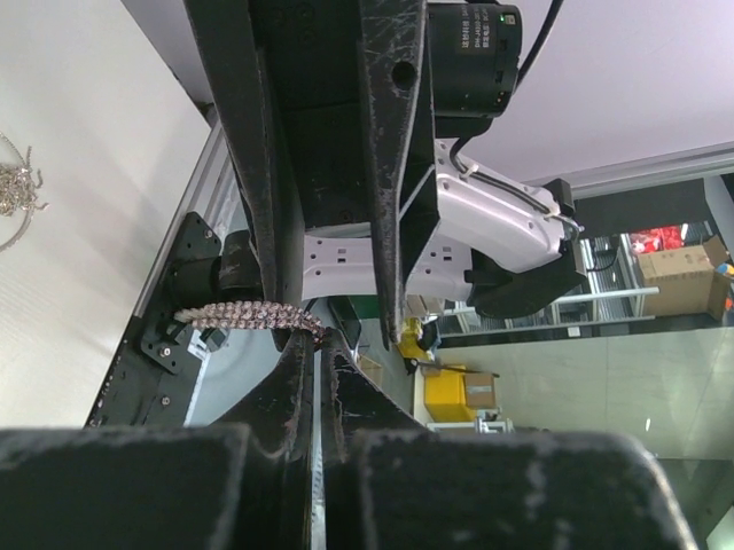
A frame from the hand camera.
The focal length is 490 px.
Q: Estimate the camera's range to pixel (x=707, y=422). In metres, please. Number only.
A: 4.37
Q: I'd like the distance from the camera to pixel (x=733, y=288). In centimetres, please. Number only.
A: 387
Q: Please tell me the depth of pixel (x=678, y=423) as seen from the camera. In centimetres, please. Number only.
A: 445
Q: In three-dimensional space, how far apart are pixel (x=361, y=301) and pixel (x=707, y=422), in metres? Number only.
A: 4.52
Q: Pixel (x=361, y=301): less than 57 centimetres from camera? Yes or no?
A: No
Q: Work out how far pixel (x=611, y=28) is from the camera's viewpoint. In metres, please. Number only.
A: 0.62
